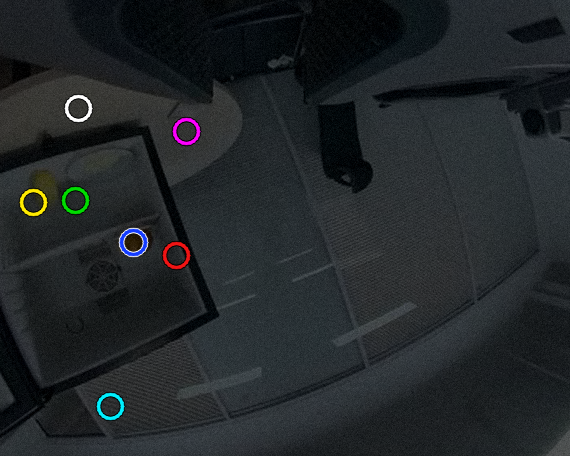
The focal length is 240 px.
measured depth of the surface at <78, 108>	31.8 centimetres
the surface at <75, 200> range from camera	49.9 centimetres
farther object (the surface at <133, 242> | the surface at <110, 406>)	the surface at <110, 406>
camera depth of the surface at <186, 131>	61.8 centimetres
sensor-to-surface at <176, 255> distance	49.3 centimetres
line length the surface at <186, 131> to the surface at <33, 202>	45.0 centimetres
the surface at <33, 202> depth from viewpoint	41.8 centimetres
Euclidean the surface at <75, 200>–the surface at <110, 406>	191.4 centimetres
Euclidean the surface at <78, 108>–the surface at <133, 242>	29.4 centimetres
